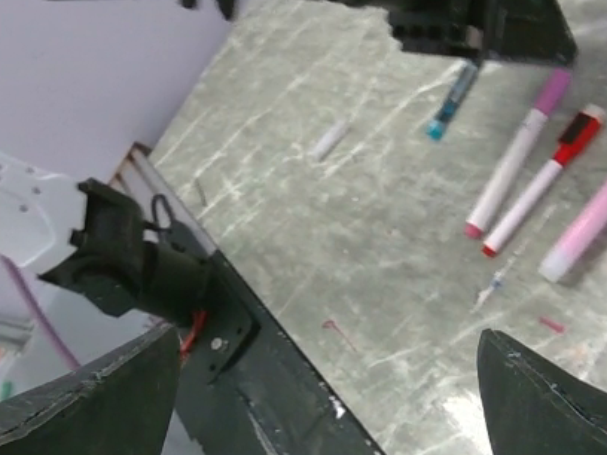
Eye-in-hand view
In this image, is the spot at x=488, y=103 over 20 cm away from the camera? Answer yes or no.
Yes
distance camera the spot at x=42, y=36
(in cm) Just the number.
67.2
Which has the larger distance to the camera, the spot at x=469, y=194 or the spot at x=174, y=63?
spot at x=174, y=63
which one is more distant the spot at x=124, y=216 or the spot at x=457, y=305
spot at x=124, y=216
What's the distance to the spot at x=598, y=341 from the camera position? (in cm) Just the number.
30.0
